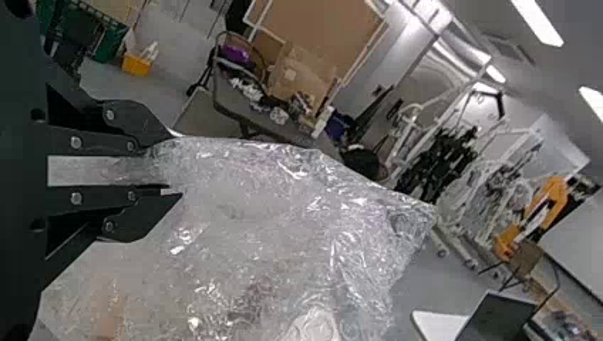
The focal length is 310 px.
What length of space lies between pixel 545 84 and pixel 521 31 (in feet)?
5.112

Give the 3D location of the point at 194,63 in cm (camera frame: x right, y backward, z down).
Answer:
(-116.9, -320.6, -110.6)

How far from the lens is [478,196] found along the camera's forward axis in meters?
4.591

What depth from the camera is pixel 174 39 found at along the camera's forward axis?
305.2 centimetres

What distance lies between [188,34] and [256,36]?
0.698 metres

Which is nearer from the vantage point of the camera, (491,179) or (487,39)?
(491,179)

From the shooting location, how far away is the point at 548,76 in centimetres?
461.8

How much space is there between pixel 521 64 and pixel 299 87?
4.653m

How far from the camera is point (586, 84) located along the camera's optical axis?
408.8 centimetres

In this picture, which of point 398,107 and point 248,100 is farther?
point 398,107

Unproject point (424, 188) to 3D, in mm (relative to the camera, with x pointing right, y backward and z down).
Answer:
(1260, -3290, 205)

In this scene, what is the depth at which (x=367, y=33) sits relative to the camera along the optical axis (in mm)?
3590

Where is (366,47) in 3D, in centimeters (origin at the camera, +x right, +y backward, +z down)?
(71.4, -367.5, -145.2)

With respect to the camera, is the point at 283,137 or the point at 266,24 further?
the point at 266,24

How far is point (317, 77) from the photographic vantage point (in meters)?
1.963

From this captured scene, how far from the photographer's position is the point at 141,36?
2.954 meters

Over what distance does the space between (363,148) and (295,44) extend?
0.889m

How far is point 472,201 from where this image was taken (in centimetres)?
463.7

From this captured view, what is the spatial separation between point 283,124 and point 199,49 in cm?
208.1

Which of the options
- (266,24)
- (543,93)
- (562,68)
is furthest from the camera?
(543,93)

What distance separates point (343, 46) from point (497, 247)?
4.564 meters

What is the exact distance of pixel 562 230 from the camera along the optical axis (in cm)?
846.6

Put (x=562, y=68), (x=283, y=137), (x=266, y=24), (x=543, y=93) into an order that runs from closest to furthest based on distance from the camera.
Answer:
(x=283, y=137) < (x=266, y=24) < (x=562, y=68) < (x=543, y=93)
